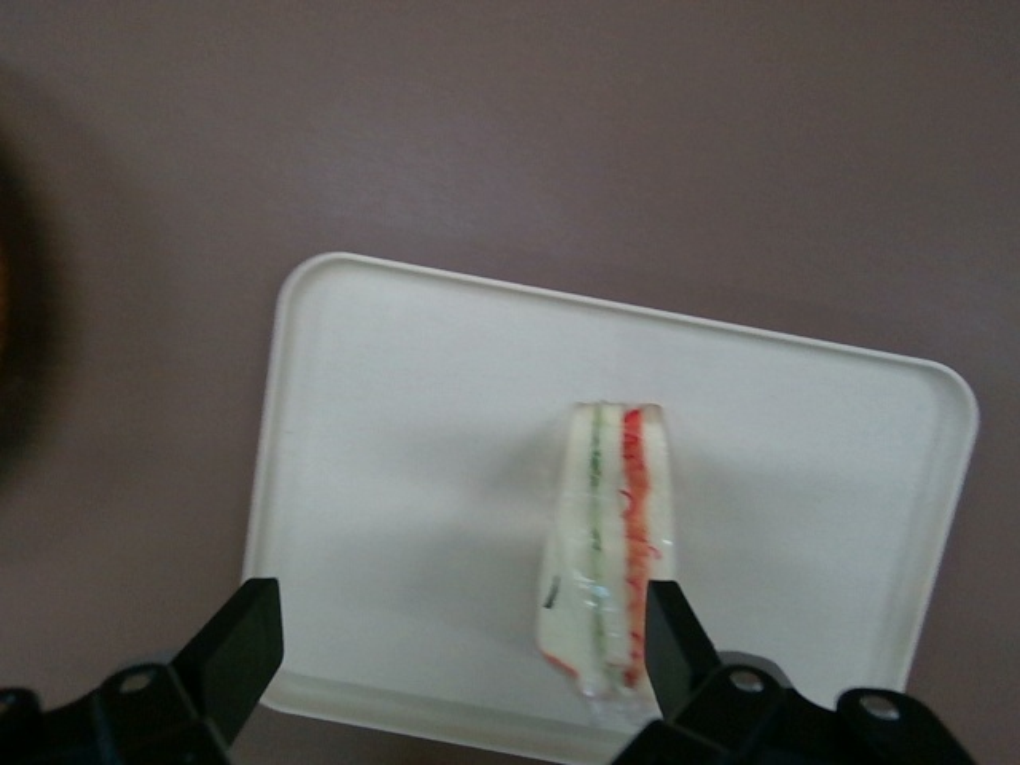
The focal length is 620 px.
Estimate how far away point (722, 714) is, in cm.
9.6
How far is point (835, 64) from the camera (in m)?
0.317
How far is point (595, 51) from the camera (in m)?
0.320
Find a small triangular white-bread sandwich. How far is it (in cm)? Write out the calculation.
Pixel: (611, 541)
Edges: (586, 694), (638, 406)
Apparent size = √((638 - 586)² + (694 - 406)²) = 293 px
Physical size ≈ 16.8 cm
Depth = focal length · physical size / apparent size = 620 · 16.8 / 293 = 35.5 cm
